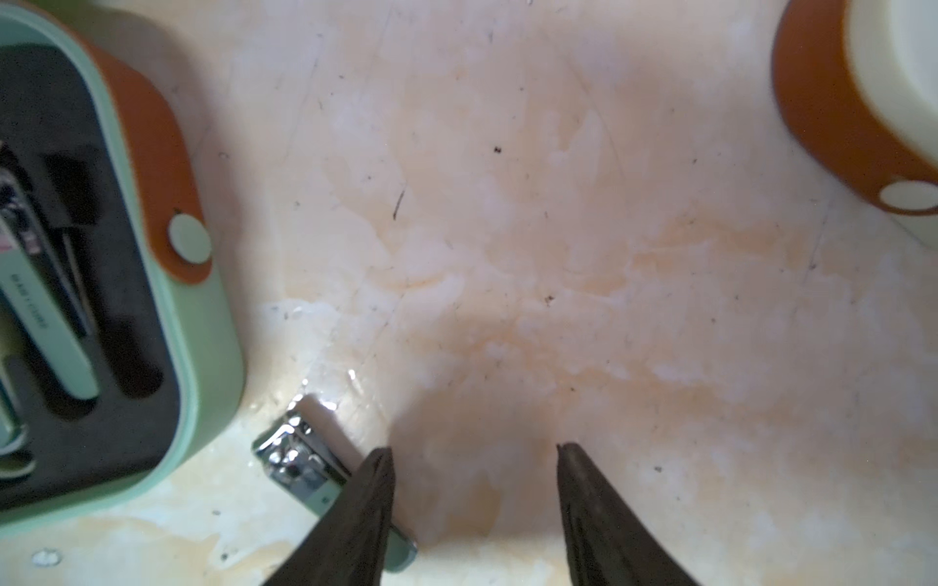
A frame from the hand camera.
> Is the gripper currently to the right of the small clipper located at 304,467, so that it must move left? True or false?
True.
